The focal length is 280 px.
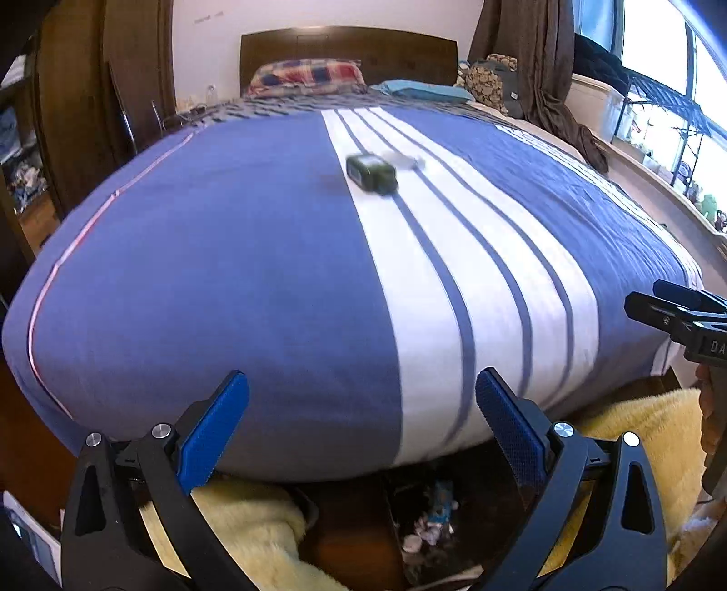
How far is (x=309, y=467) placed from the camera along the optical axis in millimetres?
197

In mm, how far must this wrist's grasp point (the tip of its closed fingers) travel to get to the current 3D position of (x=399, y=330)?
47

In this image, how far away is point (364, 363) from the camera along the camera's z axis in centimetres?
16.3

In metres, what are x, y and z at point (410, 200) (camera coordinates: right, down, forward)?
(0.048, -0.098, 0.283)

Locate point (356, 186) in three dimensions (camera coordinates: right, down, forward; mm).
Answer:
(-10, -121, 304)

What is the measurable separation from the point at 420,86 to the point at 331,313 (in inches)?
64.57

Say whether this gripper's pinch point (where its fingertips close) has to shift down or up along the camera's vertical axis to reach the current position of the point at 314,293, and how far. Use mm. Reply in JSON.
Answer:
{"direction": "up", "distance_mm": 35}

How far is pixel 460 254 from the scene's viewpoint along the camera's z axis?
0.704ft

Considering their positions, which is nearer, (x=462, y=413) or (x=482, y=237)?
(x=462, y=413)

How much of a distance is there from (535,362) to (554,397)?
0.078 metres

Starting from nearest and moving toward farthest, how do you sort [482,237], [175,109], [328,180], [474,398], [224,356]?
[224,356], [474,398], [482,237], [328,180], [175,109]

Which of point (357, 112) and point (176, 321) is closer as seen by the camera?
point (176, 321)

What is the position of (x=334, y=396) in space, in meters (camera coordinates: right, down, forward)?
(-0.018, 0.062, 0.162)

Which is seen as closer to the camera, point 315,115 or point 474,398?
point 474,398

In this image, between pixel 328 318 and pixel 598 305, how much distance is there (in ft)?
0.797

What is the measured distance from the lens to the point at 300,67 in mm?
1123

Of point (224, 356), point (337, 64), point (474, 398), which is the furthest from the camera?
point (337, 64)

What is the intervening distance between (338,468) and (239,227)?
0.766 ft

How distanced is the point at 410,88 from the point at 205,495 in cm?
174.7

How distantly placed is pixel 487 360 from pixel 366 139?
46.1 cm

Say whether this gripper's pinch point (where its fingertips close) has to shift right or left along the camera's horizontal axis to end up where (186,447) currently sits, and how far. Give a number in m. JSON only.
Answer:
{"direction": "left", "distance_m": 0.051}

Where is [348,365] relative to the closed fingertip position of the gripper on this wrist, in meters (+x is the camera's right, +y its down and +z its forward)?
(-0.010, 0.008, 0.032)

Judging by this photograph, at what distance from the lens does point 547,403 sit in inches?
8.57

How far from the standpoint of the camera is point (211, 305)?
174 millimetres

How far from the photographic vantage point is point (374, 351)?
16.5cm

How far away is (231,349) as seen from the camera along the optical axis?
158mm

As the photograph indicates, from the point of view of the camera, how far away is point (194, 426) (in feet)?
0.226
